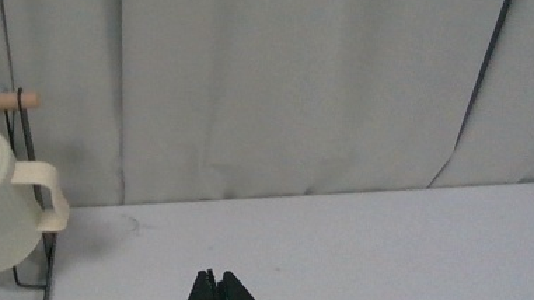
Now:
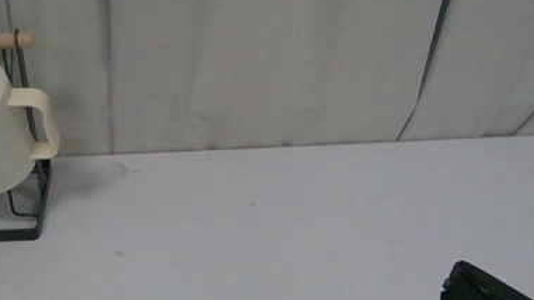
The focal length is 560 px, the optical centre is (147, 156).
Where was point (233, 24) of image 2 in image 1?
[258, 72]
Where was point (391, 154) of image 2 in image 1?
[425, 204]
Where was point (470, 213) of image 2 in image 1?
[518, 279]
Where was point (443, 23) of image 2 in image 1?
[488, 69]
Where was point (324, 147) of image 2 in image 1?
[352, 196]
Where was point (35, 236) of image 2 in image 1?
out of view
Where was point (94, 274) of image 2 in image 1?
out of view
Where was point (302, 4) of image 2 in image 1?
[334, 51]
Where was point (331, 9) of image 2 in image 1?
[366, 55]
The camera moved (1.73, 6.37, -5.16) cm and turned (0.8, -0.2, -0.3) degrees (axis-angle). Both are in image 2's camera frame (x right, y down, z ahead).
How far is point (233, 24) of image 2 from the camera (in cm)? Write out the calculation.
Same point in image 1: (258, 72)
Lens distortion: small
Without the rotation = (258, 72) rotated by (-0.8, 0.2, 0.3) degrees = (260, 81)
Parallax in y = 81 - 24 = 57 px
Pixels from centre = 81 - 156 = -75 px
Depth = (focal length * move down - pixels from centre * move ahead) / parallax = (560 * 6.37 - (-75) * (-5.16)) / 57 = (3567.2 - 387) / 57 = 3180.2 / 57 = 55.8 cm
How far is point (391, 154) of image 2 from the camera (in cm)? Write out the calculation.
Same point in image 1: (425, 204)
Lens distortion: small
Without the rotation = (425, 204) rotated by (-0.8, 0.2, 0.3) degrees = (428, 213)
Parallax in y = 213 - 154 = 59 px
Pixels from centre = 213 - 156 = 57 px
Depth = (focal length * move down - pixels from centre * move ahead) / parallax = (560 * 6.37 - 57 * (-5.16)) / 59 = (3567.2 - (-294.12)) / 59 = 3861.32 / 59 = 65.4 cm
